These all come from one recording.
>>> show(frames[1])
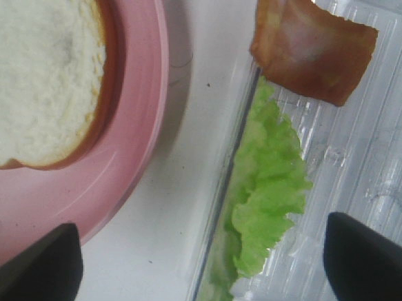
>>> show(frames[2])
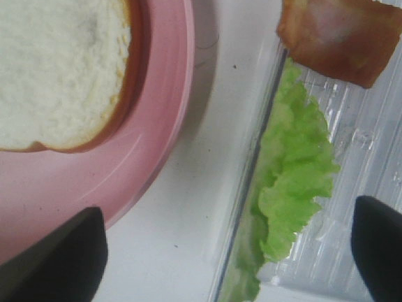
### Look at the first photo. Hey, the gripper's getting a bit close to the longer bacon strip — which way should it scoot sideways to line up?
right

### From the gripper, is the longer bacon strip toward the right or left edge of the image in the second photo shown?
right

